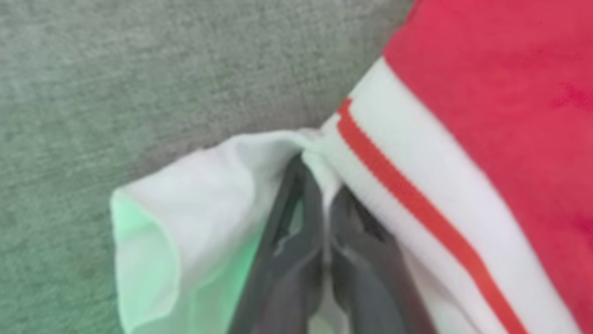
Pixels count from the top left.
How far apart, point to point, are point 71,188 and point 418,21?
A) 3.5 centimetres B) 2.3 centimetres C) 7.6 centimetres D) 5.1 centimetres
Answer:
C)
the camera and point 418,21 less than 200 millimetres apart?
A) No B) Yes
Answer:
B)
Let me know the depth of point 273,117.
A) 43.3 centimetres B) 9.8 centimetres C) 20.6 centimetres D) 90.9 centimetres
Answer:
B)
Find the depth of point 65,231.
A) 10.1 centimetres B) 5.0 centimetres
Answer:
A)
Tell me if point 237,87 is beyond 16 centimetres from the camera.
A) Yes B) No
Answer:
B)
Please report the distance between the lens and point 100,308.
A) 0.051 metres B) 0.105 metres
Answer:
B)
